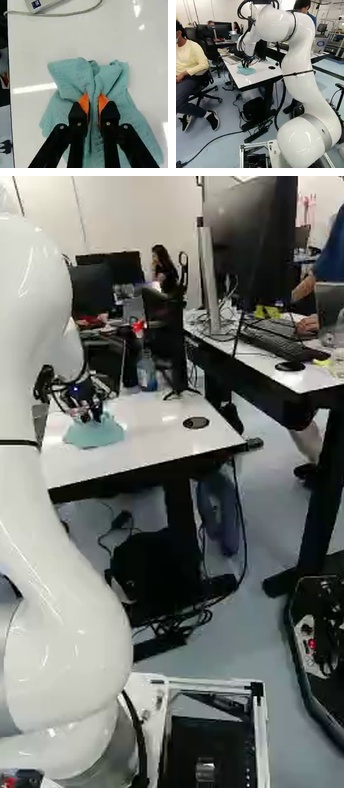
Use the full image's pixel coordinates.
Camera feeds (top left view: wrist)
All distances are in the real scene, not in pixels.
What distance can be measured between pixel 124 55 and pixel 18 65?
22.2cm

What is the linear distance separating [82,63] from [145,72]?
4.74 inches

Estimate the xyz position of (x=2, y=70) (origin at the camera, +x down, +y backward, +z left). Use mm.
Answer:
(-129, -1151, 795)

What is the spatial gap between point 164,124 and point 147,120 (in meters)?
0.03

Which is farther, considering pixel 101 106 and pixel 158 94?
pixel 158 94

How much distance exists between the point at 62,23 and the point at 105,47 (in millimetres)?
109

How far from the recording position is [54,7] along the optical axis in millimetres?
252

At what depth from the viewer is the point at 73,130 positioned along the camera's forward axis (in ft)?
0.40

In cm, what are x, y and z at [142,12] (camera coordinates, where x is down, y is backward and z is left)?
(-15.1, -22.1, -12.4)

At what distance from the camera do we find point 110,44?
0.22 meters

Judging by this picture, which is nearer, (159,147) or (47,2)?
(159,147)

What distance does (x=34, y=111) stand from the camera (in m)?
0.23

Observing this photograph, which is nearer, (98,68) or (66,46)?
(98,68)

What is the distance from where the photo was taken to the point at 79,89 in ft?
0.63

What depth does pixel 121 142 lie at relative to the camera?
0.12 m

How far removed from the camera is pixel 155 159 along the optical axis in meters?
0.18

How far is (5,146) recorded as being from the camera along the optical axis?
1062mm
